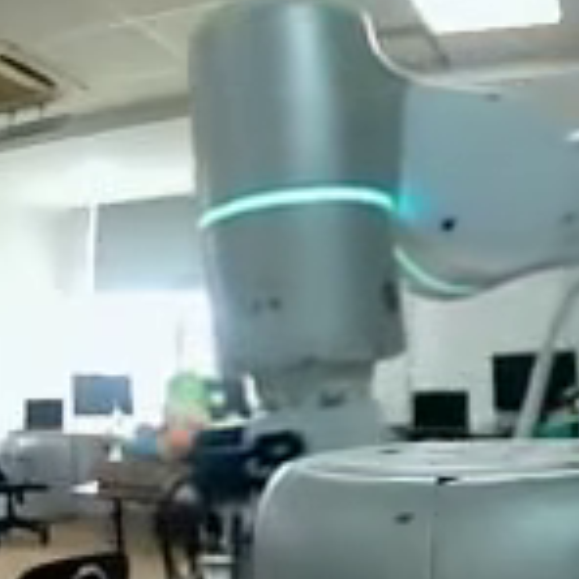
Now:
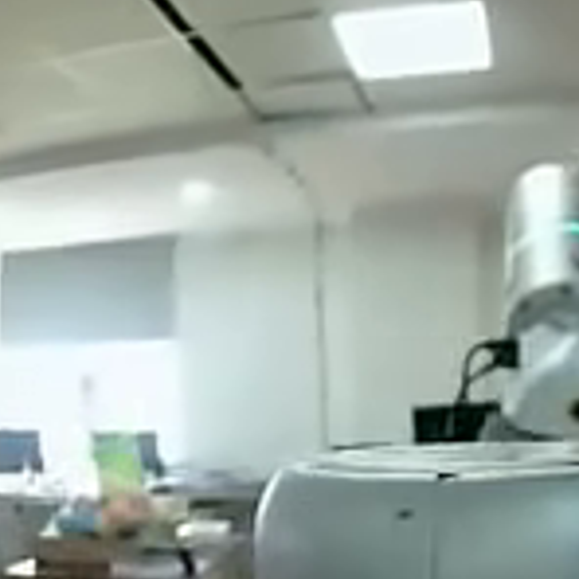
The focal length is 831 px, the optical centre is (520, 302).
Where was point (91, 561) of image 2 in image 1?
[152, 483]
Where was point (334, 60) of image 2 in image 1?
[407, 15]
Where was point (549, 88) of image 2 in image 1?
out of view
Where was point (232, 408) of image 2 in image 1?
hidden
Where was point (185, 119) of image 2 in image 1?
hidden
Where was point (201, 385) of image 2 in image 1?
hidden
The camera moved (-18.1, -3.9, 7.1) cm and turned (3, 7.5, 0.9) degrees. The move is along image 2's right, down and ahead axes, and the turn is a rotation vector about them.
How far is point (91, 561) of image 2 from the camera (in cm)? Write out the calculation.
Match in image 1: (152, 483)
Lens distortion: too large to triangulate
Depth by eye ≈ 179.2 cm
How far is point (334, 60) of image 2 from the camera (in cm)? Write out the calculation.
Match in image 1: (407, 15)
Lens distortion: too large to triangulate
Depth by eye ≈ 343.9 cm
